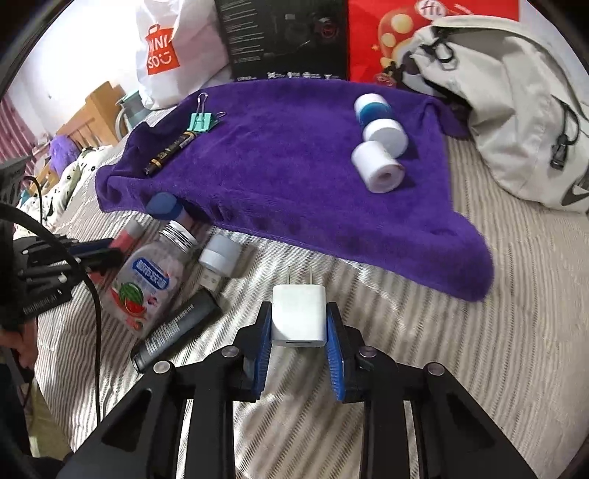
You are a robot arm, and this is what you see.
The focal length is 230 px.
depth reading for the point at (452, 179) (cm): 17.0
the point at (423, 172) vs the point at (430, 197) farther: point at (423, 172)
the point at (258, 345) camera range (cm): 8.4
